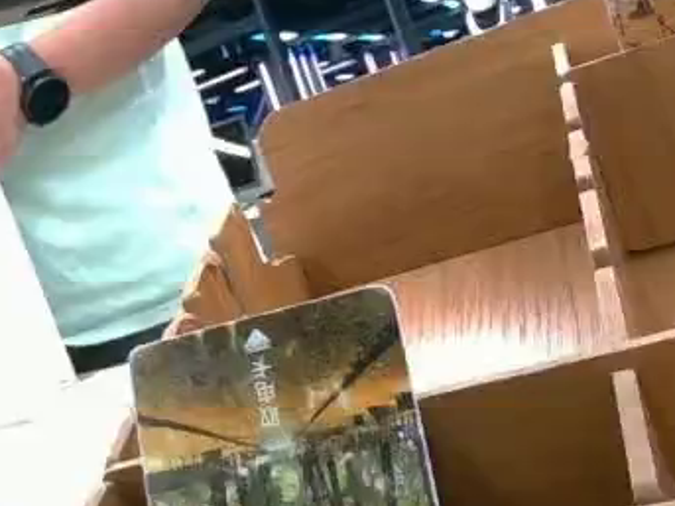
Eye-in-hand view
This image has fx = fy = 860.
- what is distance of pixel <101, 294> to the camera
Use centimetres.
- 80.3 centimetres.
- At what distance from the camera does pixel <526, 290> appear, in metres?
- 0.226 metres.
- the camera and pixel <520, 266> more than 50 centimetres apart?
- No.
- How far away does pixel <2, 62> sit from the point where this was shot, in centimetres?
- 71.3 centimetres.
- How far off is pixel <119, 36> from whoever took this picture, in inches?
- 30.3 inches.
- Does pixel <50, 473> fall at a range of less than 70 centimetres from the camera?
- Yes.
